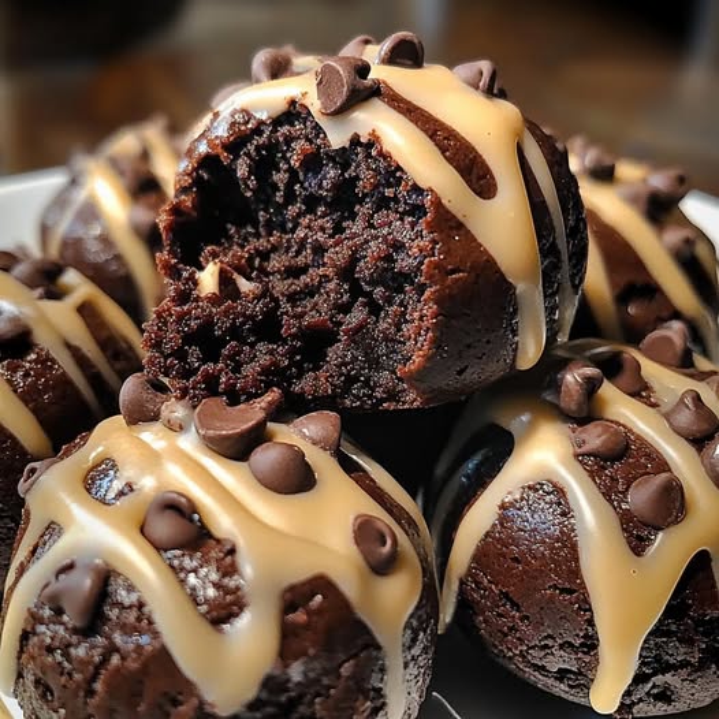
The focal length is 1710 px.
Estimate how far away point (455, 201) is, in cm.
22.5
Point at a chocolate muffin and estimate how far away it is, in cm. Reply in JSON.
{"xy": [367, 234], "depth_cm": 23.3}
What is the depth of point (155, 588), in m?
0.211
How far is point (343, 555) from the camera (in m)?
0.215
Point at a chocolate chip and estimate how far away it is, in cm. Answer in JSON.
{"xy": [230, 427], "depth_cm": 22.1}
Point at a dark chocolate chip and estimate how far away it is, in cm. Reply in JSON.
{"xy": [77, 589], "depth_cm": 21.1}
